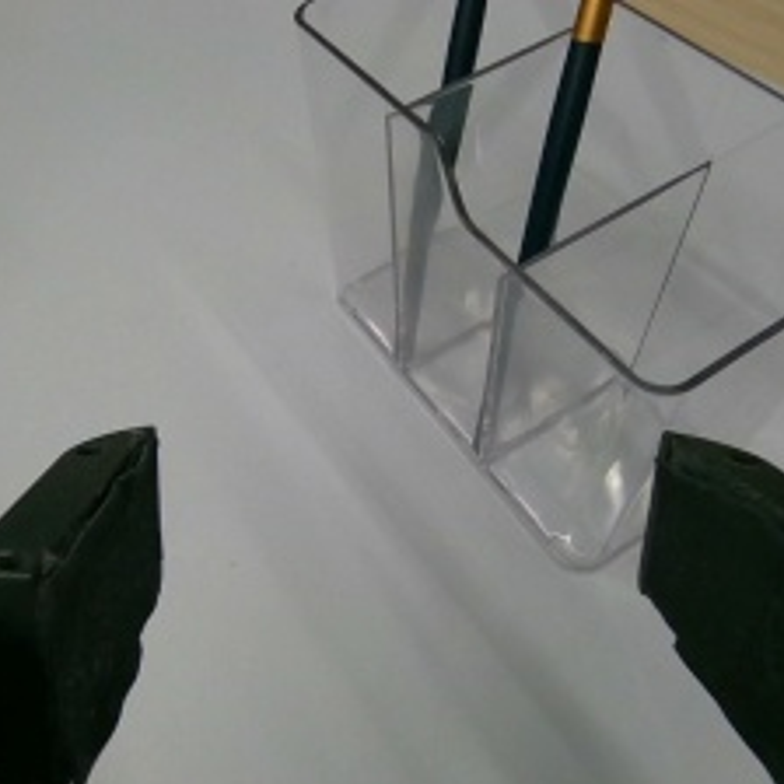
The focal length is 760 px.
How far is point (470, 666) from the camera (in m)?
0.195
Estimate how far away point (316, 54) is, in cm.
18.0
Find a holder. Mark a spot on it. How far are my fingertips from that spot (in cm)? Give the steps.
Where the fingertips would meet: pixel (388, 464), depth ≈ 11.2 cm
Holder: pixel (635, 337), depth ≈ 21.5 cm
Forward = object depth - fingertip depth = 21.5 - 11.2 = 10.3 cm
Right of the fingertips ≈ 7.8 cm
Down from the fingertips ≈ -3.0 cm
Distance = √(forward² + right² + down²) = √(10.3² + 7.8² + (-3.0)²) = 13.3 cm
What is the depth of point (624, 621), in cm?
19.7
